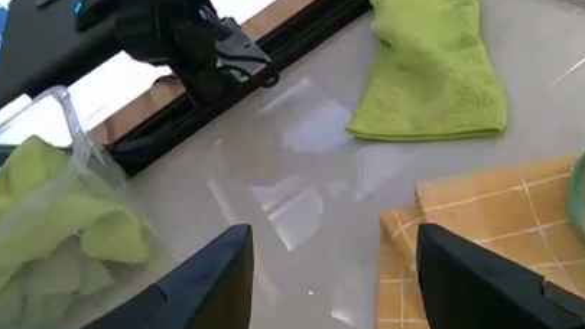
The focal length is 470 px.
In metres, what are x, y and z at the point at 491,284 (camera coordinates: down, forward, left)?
(0.019, 0.073, -0.031)

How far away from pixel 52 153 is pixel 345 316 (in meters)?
0.358

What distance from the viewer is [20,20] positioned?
113.0 centimetres

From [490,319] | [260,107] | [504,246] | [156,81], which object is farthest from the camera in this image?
[156,81]

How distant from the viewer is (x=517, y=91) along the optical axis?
0.437 m

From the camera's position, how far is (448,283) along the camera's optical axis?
0.087 metres

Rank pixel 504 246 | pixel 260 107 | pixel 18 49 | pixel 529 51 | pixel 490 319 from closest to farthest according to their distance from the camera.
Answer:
pixel 490 319 < pixel 504 246 < pixel 529 51 < pixel 260 107 < pixel 18 49

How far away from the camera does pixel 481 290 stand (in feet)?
0.246

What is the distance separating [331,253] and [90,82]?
2.177ft

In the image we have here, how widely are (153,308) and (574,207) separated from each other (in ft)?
1.056

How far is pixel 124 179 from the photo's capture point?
1.876 feet

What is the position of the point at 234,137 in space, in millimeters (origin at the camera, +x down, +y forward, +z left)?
(-33, 581, 71)

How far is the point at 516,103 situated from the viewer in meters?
0.430

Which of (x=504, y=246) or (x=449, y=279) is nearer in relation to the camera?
(x=449, y=279)

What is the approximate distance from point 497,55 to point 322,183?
0.224m

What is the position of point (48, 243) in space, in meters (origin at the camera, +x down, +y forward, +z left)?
(0.073, 0.433, 0.226)

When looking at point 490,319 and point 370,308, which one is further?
point 370,308

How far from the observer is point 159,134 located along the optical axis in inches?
24.27

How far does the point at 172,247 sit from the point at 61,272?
0.359 ft

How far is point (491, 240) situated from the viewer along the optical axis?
1.118 feet

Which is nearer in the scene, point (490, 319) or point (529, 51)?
point (490, 319)

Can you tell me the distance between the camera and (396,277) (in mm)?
362

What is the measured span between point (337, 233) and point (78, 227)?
0.244 meters
